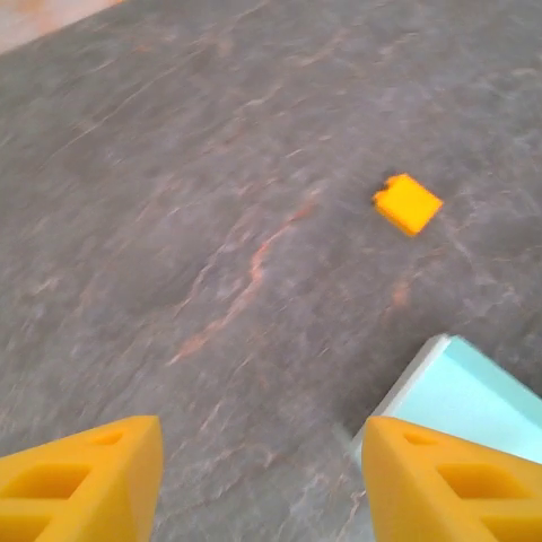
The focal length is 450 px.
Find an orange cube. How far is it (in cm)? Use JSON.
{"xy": [408, 203], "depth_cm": 34.0}
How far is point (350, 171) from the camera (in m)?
0.363
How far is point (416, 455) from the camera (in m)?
0.072
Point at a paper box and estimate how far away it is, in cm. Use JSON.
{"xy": [488, 412], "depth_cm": 32.2}
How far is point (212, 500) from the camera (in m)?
0.321
